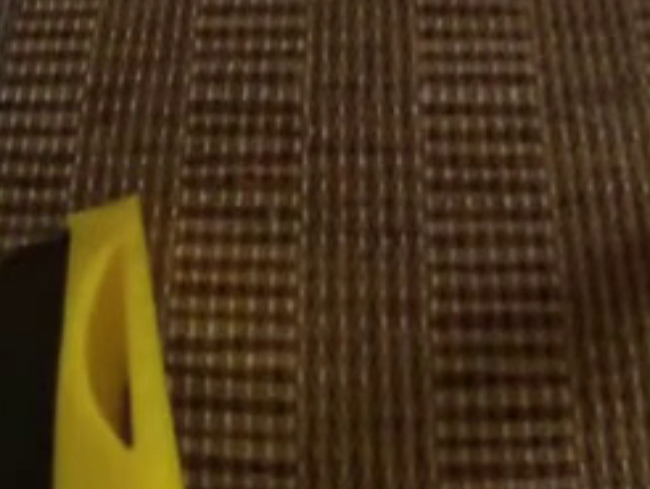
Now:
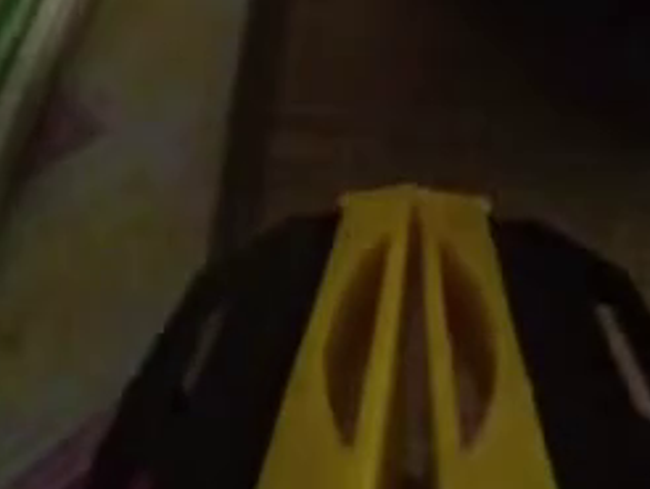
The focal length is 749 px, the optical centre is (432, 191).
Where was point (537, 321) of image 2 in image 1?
moved
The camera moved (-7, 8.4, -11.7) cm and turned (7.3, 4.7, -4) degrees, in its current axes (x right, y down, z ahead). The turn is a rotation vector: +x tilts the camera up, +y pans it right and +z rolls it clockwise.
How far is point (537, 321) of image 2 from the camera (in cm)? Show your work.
Match in image 1: it moved, so can't triangulate
Depth ~ 9.4 cm
